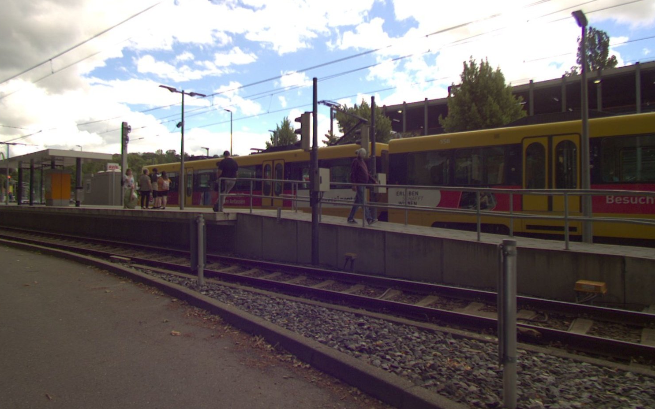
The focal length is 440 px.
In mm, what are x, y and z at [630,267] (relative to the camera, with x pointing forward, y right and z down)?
(6525, 4228, 849)

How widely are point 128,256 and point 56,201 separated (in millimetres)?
14084

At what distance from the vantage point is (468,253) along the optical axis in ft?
26.0

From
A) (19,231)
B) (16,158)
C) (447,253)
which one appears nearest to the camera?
(447,253)

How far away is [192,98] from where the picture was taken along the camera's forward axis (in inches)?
608

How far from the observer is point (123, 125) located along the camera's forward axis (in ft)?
105

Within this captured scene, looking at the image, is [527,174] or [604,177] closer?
[604,177]

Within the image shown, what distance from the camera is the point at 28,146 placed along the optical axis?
3520 cm

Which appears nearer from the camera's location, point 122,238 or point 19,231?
point 122,238

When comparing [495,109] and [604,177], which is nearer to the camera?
[604,177]

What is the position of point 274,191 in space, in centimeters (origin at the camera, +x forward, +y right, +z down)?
(1943, -238, -58)

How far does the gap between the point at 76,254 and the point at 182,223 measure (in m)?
2.79

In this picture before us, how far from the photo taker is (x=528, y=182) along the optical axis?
12.9 m

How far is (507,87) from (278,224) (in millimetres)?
25900

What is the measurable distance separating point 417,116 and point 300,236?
4105 centimetres

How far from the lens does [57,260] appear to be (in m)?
9.78

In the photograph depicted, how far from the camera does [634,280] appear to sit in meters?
6.50

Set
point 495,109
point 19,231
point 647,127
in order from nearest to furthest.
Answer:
1. point 647,127
2. point 19,231
3. point 495,109

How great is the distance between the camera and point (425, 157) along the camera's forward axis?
16.8m

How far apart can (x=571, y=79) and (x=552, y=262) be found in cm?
3431

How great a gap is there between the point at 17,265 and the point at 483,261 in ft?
31.2

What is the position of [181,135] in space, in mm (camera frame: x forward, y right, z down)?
(15133, -5152, -2355)

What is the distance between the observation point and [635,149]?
1135cm
